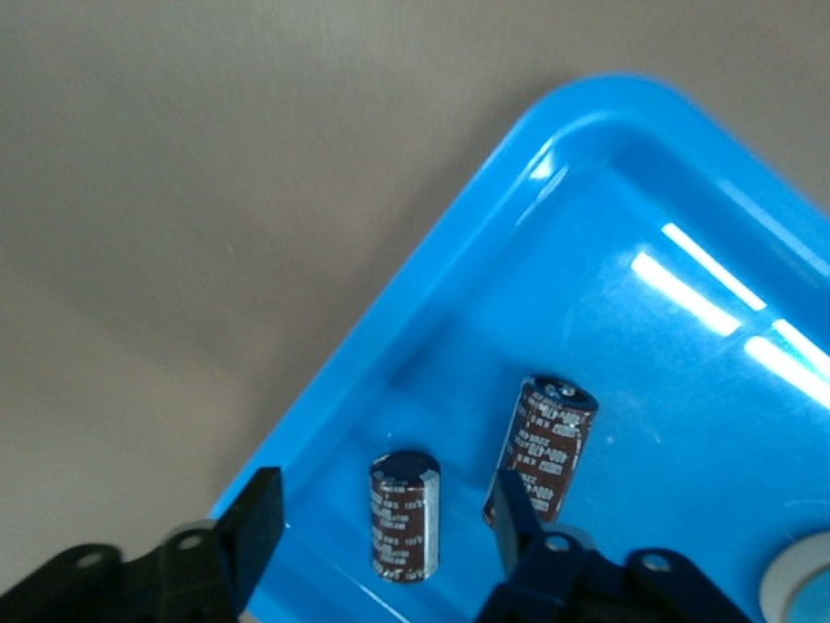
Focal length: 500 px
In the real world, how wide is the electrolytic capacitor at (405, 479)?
It measures about 27 mm.
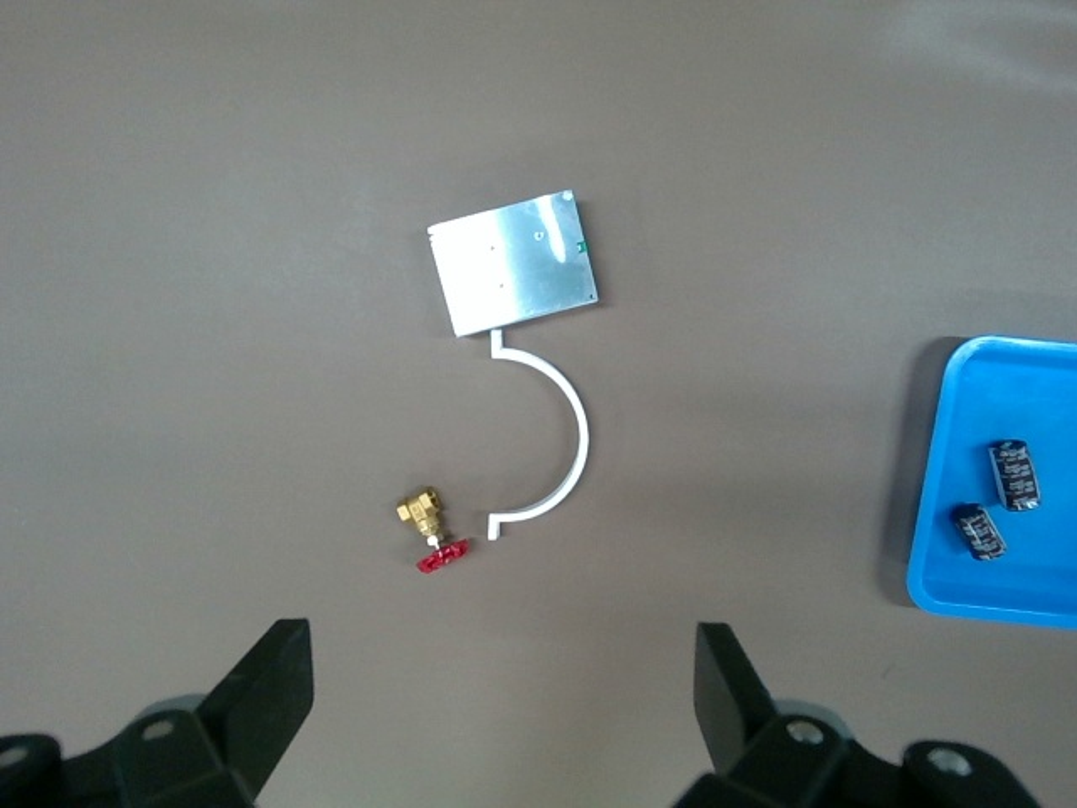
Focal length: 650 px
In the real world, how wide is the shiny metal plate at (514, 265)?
It measures about 129 mm.
